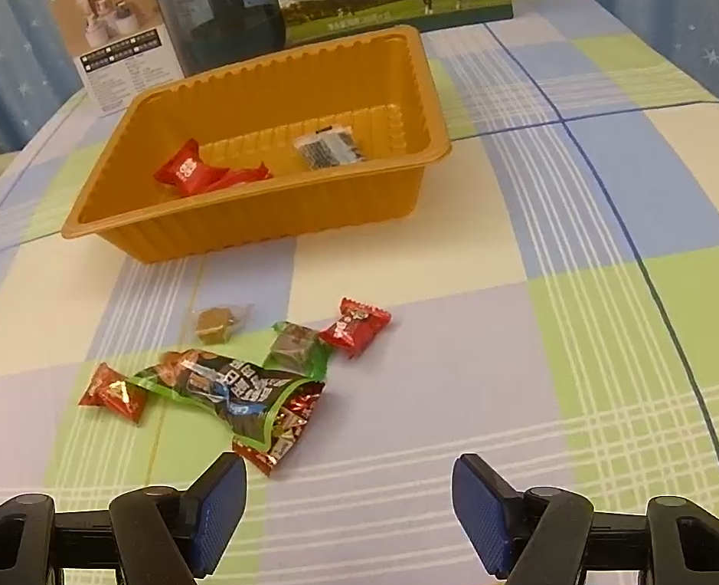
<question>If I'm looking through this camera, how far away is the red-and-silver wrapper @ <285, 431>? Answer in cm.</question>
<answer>27.5</answer>
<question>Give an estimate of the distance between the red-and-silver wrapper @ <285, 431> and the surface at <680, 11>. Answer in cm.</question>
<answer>87.4</answer>
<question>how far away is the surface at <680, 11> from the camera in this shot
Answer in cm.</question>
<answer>72.5</answer>
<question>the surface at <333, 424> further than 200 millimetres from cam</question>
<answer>yep</answer>
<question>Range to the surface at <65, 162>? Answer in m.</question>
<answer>0.618</answer>
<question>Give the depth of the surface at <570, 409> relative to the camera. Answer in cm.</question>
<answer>26.7</answer>
